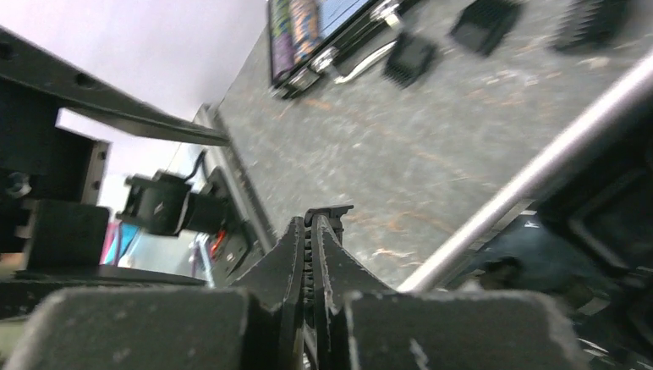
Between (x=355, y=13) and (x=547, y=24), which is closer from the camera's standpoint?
(x=547, y=24)

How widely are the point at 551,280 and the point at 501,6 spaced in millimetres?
235

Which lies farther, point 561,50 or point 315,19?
point 315,19

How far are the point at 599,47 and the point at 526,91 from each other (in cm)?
5.1

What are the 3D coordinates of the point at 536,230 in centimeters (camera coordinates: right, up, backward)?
(12.0, -2.6, -21.3)

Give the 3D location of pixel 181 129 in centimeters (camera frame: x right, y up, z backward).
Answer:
(-8.1, 3.1, -20.1)

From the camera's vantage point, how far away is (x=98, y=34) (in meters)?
0.61

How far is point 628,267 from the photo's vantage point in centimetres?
20.6

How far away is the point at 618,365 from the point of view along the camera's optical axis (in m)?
0.18

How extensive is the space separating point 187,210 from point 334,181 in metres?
0.23

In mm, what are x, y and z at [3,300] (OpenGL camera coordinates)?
(-144, -51, -157)

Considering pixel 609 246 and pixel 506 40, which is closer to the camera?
pixel 609 246

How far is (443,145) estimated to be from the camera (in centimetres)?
33.0

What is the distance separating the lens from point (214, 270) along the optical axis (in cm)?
55.1

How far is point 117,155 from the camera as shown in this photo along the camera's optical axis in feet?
2.49

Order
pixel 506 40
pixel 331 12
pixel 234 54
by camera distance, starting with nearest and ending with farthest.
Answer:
pixel 506 40 < pixel 331 12 < pixel 234 54

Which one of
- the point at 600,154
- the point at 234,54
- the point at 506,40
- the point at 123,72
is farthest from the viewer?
the point at 234,54

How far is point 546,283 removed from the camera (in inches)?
8.00

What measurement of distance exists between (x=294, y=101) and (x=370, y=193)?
21.3 cm

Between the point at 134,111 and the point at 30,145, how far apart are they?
0.170ft

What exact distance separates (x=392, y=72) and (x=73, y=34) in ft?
1.82

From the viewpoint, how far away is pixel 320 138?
460mm

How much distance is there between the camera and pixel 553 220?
219 millimetres
